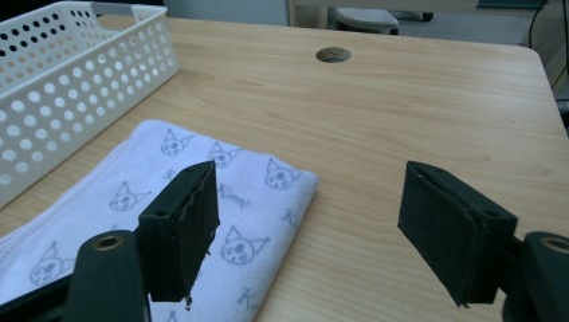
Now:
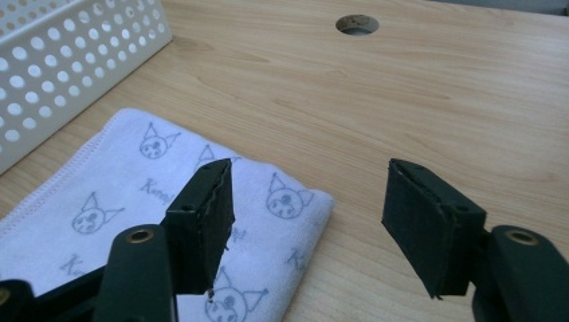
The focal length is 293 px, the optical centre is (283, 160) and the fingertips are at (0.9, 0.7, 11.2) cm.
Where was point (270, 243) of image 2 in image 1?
[269, 207]
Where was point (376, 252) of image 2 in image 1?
[353, 217]
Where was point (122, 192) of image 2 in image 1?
[149, 180]
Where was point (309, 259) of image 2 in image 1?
[300, 221]
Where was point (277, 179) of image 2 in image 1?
[272, 162]
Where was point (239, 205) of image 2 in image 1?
[244, 182]
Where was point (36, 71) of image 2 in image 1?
[61, 102]
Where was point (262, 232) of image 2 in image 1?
[262, 200]
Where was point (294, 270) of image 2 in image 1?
[289, 225]
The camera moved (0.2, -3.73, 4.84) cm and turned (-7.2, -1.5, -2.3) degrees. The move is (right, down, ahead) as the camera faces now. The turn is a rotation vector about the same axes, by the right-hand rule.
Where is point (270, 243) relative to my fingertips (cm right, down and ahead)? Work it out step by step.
In image 1: (269, 207)
Lens distortion: small
With the camera's turn undone = (269, 207) rotated by (7.2, 1.5, 2.3) degrees = (276, 169)
Shift in y = 169 - 243 = -74 px
Pixels from centre = 169 - 160 = 9 px
Depth = (focal length · move down - pixels from centre · move ahead) / shift = (293 · (-3.73) - 9 · 4.84) / (-74) = (-1092.89 - 43.56) / (-74) = -1136.45 / (-74) = 15.4 cm
Right of the camera = (x - centre x) · depth / focal length = (270 - 283) · 15.4 / 293 = -0.7 cm
Down from the camera = (y - centre y) · depth / focal length = (243 - 160) · 15.4 / 293 = 4.4 cm
From the fingertips = (right, down, depth) - fingertips = (-0.7, 4.4, 15.4) - (0.9, 0.7, 11.2) = (-1.6, 3.7, 4.2) cm
Between the fingers? no
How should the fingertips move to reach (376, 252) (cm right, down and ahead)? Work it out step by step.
In image 1: (353, 217)
Lens distortion: small
With the camera's turn undone = (353, 217) rotated by (7.2, 1.5, 2.3) degrees = (358, 183)
Shift in y = 183 - 252 = -69 px
Pixels from centre = 183 - 160 = 23 px
Depth = (focal length · move down - pixels from centre · move ahead) / shift = (293 · (-3.73) - 23 · 4.84) / (-69) = (-1092.89 - 111.32) / (-69) = -1204.21 / (-69) = 17.5 cm
Right of the camera = (x - centre x) · depth / focal length = (376 - 283) · 17.5 / 293 = 5.6 cm
Down from the camera = (y - centre y) · depth / focal length = (252 - 160) · 17.5 / 293 = 5.5 cm
From the fingertips = (right, down, depth) - fingertips = (5.6, 5.5, 17.5) - (0.9, 0.7, 11.2) = (4.7, 4.8, 6.3) cm
Between the fingers? no
